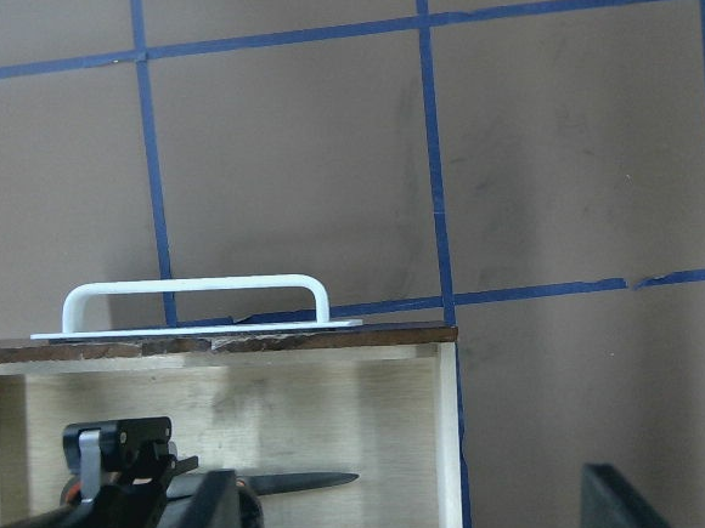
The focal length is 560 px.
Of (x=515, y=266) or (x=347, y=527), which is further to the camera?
(x=515, y=266)

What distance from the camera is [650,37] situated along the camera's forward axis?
47.1 centimetres

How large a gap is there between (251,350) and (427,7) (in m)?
0.33

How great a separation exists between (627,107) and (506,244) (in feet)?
0.51

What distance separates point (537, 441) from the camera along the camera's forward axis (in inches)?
19.56

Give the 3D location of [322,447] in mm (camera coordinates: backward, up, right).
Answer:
(-383, -125, -20)

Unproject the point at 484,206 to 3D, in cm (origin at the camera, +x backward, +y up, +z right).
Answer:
(-48.6, 5.0, 11.5)

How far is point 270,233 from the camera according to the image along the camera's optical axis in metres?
0.50

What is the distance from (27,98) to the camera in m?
0.50

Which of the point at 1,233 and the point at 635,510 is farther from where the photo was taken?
the point at 1,233

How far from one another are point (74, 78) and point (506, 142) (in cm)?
37.9

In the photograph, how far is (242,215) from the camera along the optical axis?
1.629 feet

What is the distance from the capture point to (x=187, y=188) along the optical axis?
49.7 cm

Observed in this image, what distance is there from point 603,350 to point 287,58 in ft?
1.23

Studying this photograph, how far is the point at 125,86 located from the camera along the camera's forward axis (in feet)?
1.62

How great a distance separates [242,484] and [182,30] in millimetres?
374

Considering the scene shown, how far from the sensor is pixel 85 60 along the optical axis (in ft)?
1.62

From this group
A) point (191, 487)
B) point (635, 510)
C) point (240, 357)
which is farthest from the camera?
point (191, 487)

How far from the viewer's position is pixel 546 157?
1.580ft

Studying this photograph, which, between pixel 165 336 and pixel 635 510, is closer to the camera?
pixel 635 510

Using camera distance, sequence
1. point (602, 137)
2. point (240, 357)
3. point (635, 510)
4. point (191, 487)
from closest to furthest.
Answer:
point (635, 510) → point (240, 357) → point (191, 487) → point (602, 137)

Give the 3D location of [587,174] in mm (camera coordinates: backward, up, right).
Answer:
(-481, 78, 203)

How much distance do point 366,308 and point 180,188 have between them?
0.19 meters
